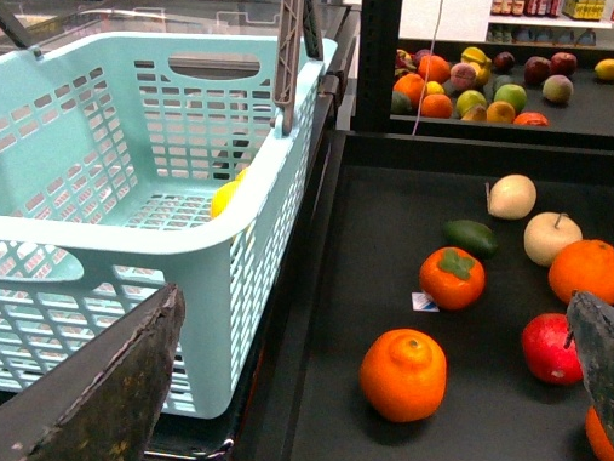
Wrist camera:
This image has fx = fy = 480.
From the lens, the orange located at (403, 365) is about 48.3 centimeters away.
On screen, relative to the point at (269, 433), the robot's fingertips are higher.
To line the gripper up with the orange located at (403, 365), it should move 6.3 centimeters to the right and 31.5 centimeters down.
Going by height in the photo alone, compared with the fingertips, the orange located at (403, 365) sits lower.
